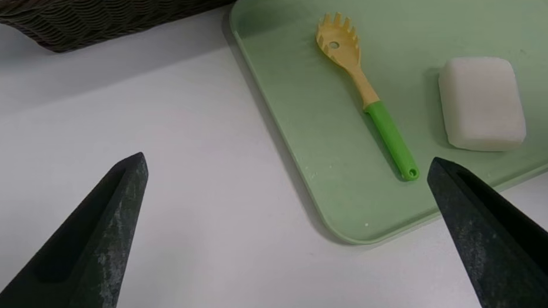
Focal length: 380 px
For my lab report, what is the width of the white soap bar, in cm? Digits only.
6.3
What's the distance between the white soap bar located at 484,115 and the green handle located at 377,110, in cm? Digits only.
8.8
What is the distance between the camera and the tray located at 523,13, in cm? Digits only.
39.4
